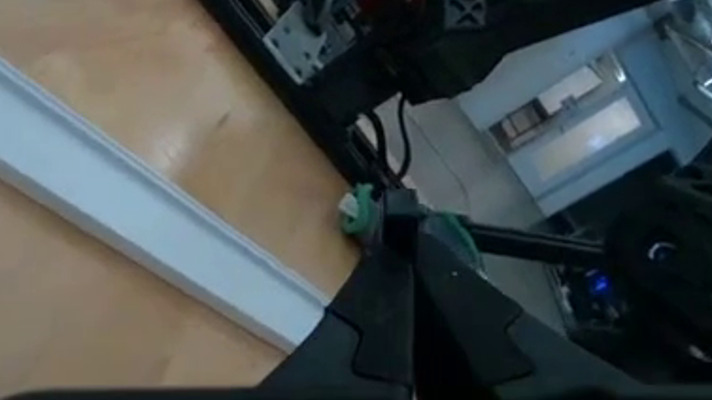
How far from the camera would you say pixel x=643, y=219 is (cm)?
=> roughly 32.4 centimetres
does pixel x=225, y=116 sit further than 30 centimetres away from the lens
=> yes
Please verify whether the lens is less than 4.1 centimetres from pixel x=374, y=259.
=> no
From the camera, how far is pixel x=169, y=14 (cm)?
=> roughly 42.3 centimetres
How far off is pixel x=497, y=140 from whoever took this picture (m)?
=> roughly 4.940 metres
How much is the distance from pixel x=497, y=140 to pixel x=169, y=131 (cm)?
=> roughly 478.4 centimetres
